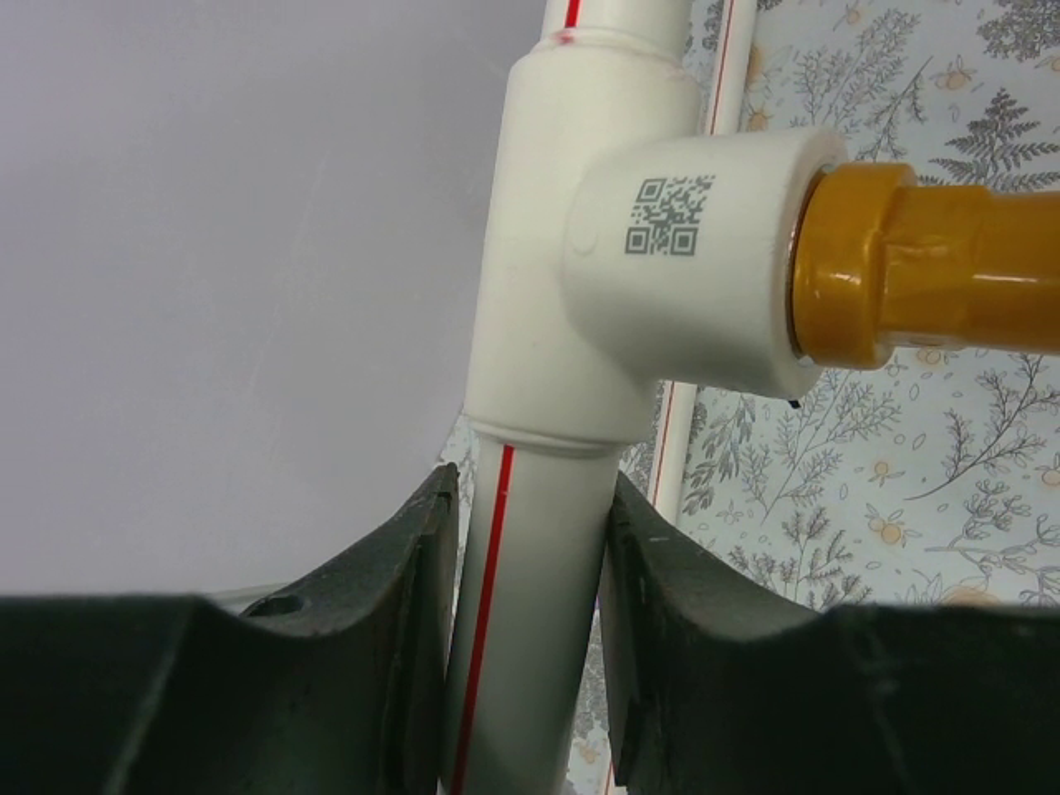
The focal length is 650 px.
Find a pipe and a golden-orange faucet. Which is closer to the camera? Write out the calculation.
Pipe: pixel (522, 630), depth ~ 11.2 cm
Golden-orange faucet: pixel (961, 274), depth ~ 7.3 cm
Depths: 7.3 < 11.2
Closer: golden-orange faucet
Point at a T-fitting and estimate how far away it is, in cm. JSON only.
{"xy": [646, 249], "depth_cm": 9.1}
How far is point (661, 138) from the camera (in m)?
0.104
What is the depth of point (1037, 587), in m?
0.364
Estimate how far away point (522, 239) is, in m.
0.105
